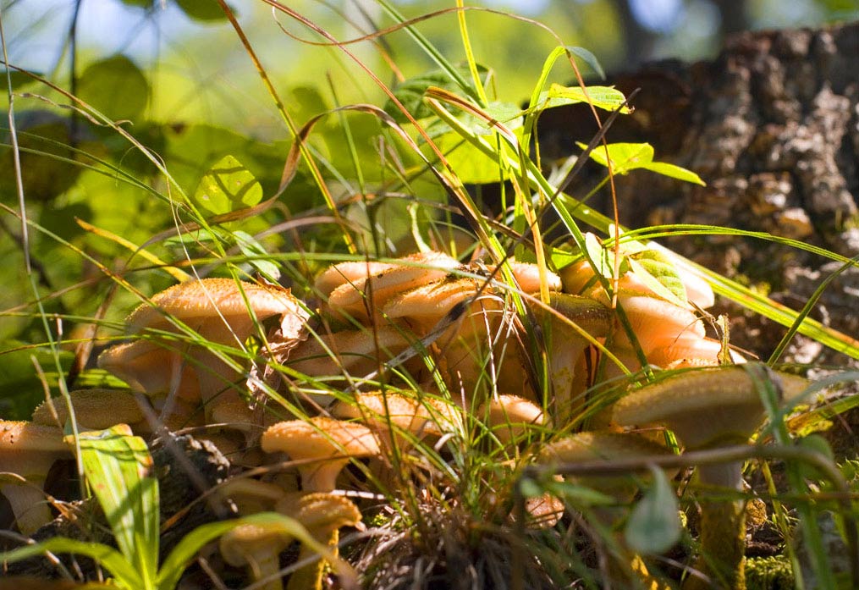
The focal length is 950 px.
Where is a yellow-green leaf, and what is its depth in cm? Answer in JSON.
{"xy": [579, 96], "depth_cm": 37.7}
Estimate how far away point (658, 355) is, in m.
0.403
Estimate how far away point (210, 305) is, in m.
0.357
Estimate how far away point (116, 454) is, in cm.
31.5
